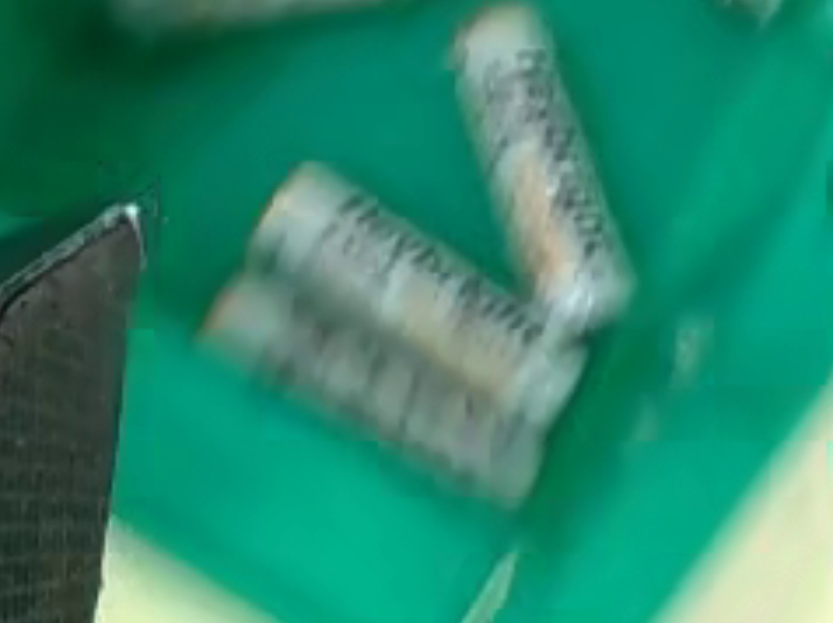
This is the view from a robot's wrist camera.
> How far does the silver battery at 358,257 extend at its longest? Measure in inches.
Somewhere around 1.9 in.
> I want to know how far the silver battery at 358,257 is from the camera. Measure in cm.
About 19.0 cm from the camera.
